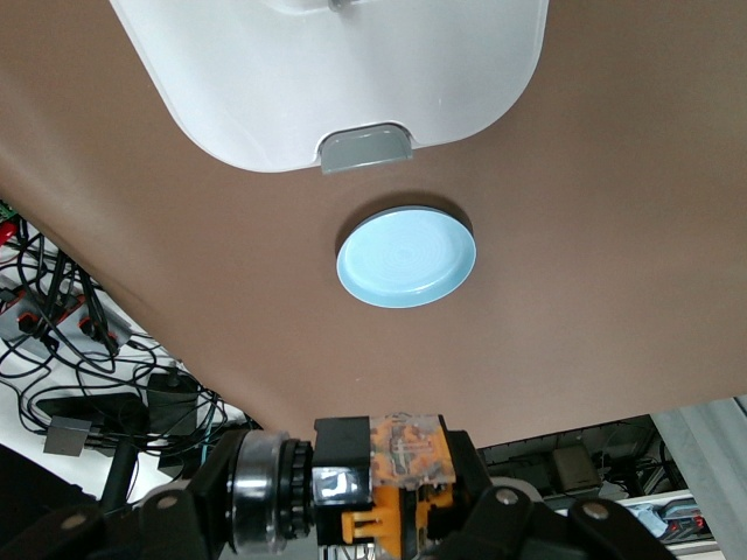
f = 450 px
Prompt: Is the blue plate small enough across to fit a 3 in opening? Answer in JSON.
Response: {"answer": false}

Prompt: I'd like the distance from the camera to the blue plate. (in inches) No need to be exact. Answer in JSON.
Response: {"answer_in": 24}

